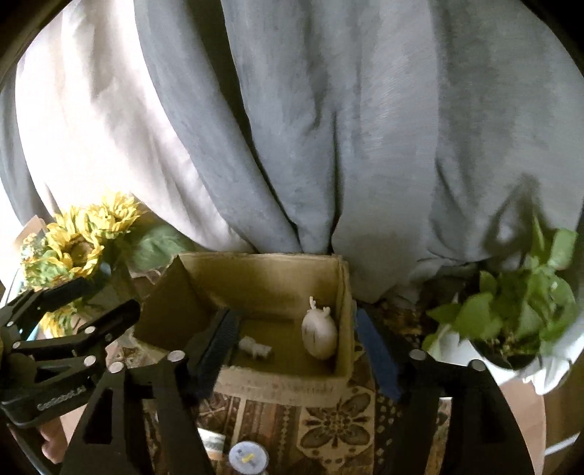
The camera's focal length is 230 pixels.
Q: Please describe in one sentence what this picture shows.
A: Black gripper jaws frame an open cardboard box holding small pale objects on a patterned cloth, with yellow flowers to the left, a green potted plant to the right, and grey and white curtains behind.
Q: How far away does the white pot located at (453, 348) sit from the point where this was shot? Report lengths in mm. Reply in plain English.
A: I'd say 174 millimetres.
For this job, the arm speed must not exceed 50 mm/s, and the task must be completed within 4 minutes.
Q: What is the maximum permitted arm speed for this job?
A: The maximum permitted arm speed is 50 mm/s.
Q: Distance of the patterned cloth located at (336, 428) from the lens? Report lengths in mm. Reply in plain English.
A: About 228 millimetres.
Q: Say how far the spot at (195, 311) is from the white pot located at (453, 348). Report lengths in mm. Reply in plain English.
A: The distance is about 360 millimetres.
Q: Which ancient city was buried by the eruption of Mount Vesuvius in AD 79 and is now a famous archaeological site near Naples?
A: The city was Pompeii.
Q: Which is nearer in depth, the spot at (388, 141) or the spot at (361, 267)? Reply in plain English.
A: The spot at (388, 141) sits closer.
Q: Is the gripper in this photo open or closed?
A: The gripper is open, with its black jaws spread apart.
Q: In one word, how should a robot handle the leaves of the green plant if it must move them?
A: Gently
